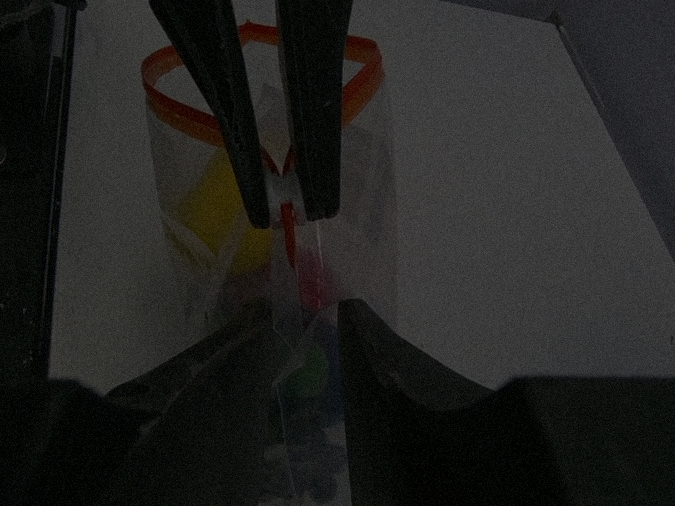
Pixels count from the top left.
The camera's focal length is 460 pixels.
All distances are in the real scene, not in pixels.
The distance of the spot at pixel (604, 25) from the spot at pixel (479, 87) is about twenty-eight centimetres.
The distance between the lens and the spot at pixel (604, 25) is seventy-two centimetres.
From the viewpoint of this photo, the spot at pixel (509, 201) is fifty-four centimetres away.
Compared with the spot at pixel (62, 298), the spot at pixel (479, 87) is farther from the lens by twenty-nine centimetres.
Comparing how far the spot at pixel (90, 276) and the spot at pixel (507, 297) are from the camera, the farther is the spot at pixel (507, 297).
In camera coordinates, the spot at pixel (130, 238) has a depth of thirty-six centimetres.
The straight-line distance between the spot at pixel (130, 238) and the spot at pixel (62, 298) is seven centimetres.
